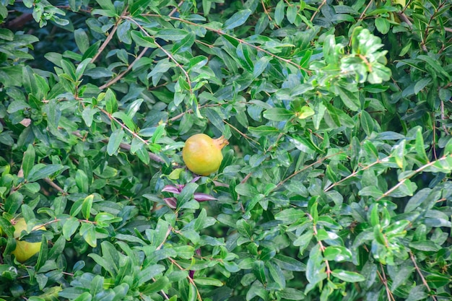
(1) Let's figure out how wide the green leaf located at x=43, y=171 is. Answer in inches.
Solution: About 1.0 in
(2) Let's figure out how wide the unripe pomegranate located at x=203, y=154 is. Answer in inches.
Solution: About 2.9 in
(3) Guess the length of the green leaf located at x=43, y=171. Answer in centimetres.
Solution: About 6.8 cm
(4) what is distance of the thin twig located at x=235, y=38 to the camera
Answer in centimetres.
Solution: About 146.8 cm
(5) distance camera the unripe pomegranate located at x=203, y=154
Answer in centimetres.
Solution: About 146.7 cm
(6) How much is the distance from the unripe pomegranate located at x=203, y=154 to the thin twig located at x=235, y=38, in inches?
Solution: About 8.3 in
